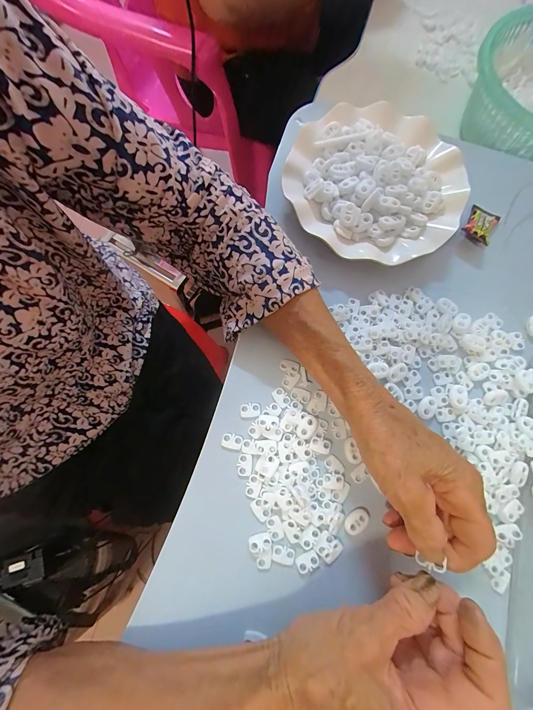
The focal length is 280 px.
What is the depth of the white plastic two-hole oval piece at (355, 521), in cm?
23.9
